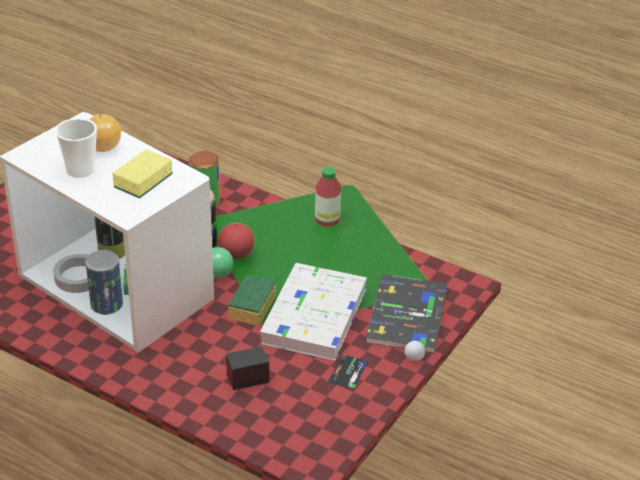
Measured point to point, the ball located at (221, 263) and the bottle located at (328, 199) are 0.3 m apart.
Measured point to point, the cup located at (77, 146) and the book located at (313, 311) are 0.6 m apart.
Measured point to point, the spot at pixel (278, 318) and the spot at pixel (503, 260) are 1.5 m apart.
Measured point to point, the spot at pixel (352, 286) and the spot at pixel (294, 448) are 0.4 m apart.
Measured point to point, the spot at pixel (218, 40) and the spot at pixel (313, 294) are 2.5 m apart.
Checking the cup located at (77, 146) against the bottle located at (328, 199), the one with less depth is the cup.
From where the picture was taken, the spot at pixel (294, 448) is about 2.4 m away.
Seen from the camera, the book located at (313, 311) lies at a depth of 2.7 m.
